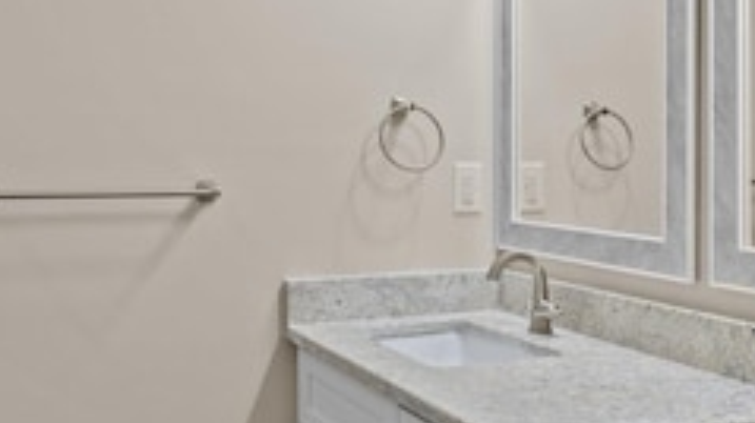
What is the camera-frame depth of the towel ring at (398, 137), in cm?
226.6
